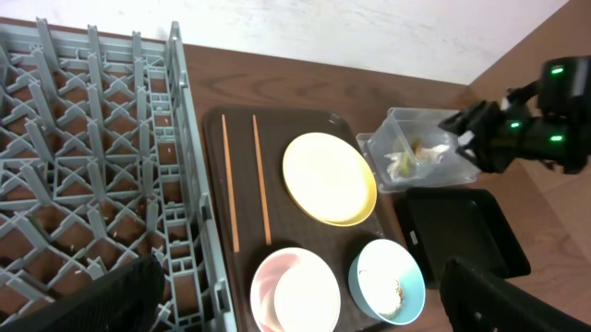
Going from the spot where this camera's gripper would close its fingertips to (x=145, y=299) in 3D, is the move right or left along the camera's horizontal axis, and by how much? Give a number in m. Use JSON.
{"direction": "left", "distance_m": 0.047}

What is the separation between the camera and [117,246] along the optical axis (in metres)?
0.346

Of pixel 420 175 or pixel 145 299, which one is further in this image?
pixel 420 175

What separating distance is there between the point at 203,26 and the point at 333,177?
37.3cm

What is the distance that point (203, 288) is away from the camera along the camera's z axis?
1.192ft

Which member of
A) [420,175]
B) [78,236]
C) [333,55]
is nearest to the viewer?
[78,236]

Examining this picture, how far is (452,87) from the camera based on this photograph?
37.65 inches

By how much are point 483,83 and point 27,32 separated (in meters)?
1.126

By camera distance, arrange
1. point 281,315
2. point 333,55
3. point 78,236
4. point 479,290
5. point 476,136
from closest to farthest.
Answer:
point 479,290, point 78,236, point 281,315, point 476,136, point 333,55

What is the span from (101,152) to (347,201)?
0.383m

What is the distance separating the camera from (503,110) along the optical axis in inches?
17.72

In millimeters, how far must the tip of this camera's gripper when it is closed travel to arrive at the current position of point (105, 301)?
51

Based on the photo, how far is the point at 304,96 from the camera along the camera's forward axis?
64.2cm

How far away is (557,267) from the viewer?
691 mm

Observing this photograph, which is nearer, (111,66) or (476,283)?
(476,283)

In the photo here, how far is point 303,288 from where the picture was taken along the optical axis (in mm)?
412

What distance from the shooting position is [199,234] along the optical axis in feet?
1.235

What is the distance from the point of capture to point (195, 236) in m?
0.386

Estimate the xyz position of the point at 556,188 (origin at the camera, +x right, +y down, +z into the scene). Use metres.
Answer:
(0.709, 0.061, 0.813)

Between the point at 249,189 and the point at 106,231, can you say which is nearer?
the point at 106,231

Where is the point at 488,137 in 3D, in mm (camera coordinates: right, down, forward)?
(283, -42, 440)

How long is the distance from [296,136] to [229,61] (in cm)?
21.1

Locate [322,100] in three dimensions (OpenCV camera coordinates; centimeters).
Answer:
(5.5, -14.3, 65.7)

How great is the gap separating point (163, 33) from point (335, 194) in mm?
431

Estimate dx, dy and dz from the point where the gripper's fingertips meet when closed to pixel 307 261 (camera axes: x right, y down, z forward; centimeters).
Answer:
(1.4, 9.6, 31.1)

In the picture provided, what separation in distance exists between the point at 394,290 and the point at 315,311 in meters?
0.154

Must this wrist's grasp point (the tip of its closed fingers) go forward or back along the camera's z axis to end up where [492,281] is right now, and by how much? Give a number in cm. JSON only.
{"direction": "back", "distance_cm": 2.2}
